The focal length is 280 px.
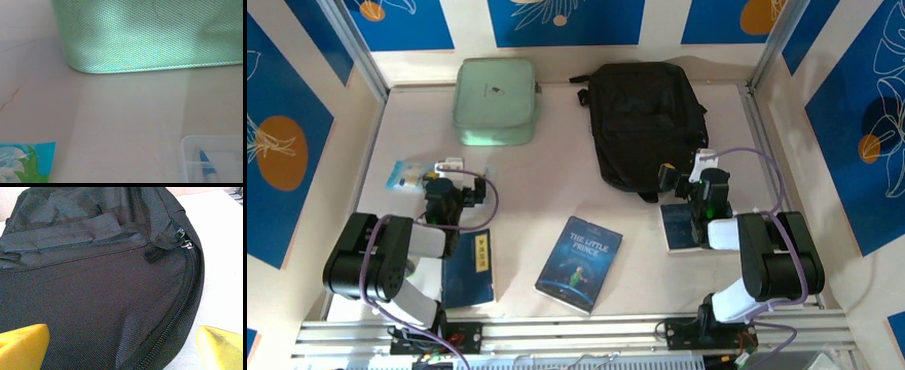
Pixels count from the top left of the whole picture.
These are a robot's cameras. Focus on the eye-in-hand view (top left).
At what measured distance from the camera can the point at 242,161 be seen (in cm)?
17.6

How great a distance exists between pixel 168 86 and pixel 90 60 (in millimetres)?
66

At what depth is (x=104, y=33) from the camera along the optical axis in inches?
8.25

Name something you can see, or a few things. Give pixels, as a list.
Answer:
- clear plastic box [214, 170]

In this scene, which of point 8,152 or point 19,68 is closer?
point 8,152

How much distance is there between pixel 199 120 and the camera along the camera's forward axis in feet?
0.652

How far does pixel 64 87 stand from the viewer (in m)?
0.229

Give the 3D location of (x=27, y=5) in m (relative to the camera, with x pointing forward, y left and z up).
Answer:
(0.336, 0.117, 0.108)

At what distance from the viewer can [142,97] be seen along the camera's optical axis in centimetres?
21.7

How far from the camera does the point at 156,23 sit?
202 millimetres

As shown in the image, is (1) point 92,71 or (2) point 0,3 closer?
(1) point 92,71

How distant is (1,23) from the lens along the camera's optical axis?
0.309 metres

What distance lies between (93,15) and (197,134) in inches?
4.31

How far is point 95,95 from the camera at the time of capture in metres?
0.221

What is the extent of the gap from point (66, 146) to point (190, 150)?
0.270 feet

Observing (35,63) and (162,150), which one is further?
(35,63)

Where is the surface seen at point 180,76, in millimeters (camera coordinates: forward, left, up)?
(230, -47, 12)

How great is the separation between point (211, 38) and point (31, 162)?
0.155 m
